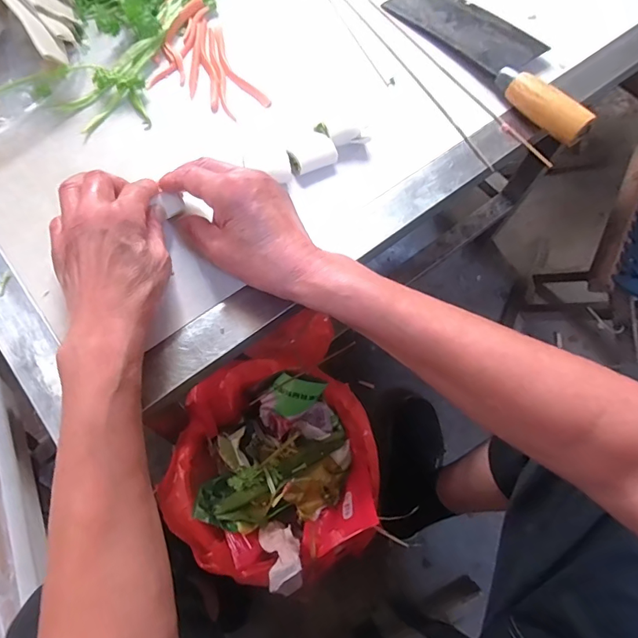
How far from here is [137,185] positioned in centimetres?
32.5

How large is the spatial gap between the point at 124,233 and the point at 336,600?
0.677 metres

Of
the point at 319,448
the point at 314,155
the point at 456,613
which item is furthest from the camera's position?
the point at 456,613

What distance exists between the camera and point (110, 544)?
0.787 ft

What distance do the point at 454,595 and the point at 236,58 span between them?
32.44 inches

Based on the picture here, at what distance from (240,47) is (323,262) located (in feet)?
1.002

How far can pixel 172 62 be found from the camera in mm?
441

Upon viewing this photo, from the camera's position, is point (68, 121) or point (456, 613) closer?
point (68, 121)

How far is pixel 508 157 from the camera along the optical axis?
1.442ft

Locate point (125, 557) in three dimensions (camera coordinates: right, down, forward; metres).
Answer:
(-0.110, 0.135, 0.241)

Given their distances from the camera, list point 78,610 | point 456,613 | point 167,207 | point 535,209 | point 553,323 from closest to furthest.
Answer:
1. point 78,610
2. point 167,207
3. point 456,613
4. point 553,323
5. point 535,209

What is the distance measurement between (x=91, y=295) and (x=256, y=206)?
0.126 meters

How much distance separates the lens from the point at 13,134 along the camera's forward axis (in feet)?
1.266

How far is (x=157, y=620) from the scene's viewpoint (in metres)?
0.248

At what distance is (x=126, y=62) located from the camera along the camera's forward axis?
1.418 feet

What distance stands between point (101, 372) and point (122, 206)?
0.378 feet

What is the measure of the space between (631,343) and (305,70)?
73.5 cm

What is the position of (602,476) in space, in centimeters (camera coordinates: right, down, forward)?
(16.8, 9.4, 27.7)

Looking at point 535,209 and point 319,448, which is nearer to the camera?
point 319,448

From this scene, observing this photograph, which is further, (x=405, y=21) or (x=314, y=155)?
(x=405, y=21)

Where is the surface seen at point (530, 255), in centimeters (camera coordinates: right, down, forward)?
(46.4, -14.0, 101.9)

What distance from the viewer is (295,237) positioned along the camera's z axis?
31.8 cm

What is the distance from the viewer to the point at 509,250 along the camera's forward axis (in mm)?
1044
